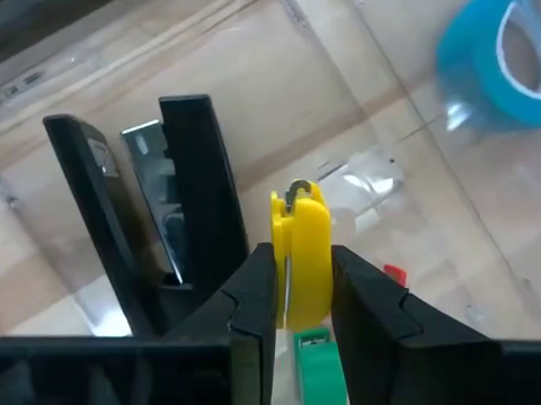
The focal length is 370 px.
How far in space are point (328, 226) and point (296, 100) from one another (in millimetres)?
85

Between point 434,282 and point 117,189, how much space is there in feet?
0.466

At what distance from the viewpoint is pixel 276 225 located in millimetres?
93

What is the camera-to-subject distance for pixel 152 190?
0.128 m

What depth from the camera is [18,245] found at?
0.150 meters

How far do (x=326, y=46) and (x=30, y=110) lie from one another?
126mm

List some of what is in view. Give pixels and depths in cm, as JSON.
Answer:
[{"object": "metal clip", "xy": [298, 194], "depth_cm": 9.9}, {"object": "small yellow stapler", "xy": [299, 243], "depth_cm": 8.9}, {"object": "black stapler", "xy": [170, 214], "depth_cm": 12.7}]

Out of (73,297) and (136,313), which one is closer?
(136,313)

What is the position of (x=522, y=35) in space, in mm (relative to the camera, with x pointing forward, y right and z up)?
(152, 105, 70)

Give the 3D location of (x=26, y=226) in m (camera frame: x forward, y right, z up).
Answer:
(0.150, -0.101, -0.010)

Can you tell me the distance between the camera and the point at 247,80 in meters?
0.155

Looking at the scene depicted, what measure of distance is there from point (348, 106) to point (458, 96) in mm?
51

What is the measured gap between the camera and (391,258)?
16.5cm

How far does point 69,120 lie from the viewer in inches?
4.58

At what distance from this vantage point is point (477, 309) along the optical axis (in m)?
0.171

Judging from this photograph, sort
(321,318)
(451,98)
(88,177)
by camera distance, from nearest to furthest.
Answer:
(321,318)
(88,177)
(451,98)

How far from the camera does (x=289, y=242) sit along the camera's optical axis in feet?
0.303

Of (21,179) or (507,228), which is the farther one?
(507,228)
